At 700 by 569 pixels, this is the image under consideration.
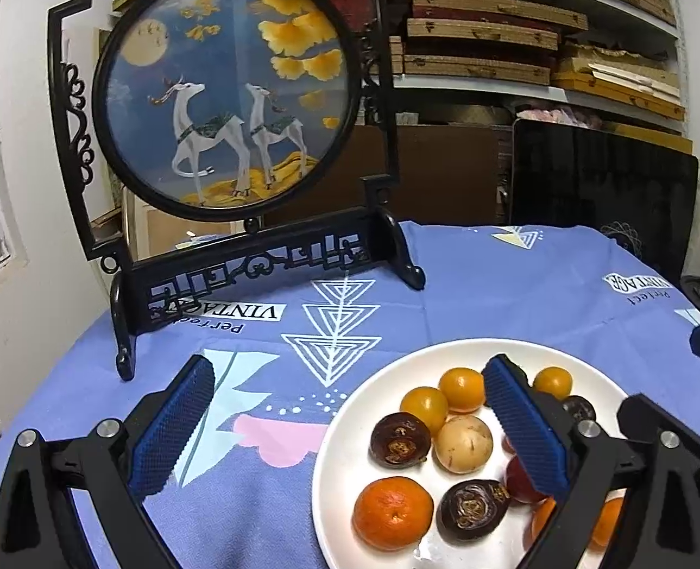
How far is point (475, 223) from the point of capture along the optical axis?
3.615 feet

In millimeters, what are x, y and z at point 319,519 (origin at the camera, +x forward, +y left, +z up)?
(155, 17, -135)

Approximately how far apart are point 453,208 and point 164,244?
110.8 cm

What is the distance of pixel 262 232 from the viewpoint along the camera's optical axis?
38.2 centimetres

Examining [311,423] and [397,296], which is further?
[397,296]

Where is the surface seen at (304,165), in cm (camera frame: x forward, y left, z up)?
(36.8, 5.3, 13.8)

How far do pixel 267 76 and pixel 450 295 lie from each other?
339mm

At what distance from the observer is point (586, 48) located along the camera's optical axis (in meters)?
0.830

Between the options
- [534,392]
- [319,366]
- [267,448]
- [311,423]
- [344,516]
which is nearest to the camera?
[534,392]

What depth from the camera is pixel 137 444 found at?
2.52 inches

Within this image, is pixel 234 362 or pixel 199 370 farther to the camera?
pixel 234 362

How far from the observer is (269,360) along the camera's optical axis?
32.5 cm

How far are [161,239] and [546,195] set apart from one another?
4.732 ft

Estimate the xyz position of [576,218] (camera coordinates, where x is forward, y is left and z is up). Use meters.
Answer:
(0.957, -0.797, 0.219)

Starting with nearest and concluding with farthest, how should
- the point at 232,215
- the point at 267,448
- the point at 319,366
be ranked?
the point at 267,448 < the point at 319,366 < the point at 232,215

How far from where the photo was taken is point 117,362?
0.286 meters

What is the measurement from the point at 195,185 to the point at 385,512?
1.131ft

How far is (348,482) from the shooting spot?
192 millimetres

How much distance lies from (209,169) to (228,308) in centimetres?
17.7

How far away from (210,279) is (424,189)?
87.3 centimetres

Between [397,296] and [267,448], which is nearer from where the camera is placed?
[267,448]

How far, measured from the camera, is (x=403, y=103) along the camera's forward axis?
103.4cm

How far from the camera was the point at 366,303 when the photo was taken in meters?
0.408
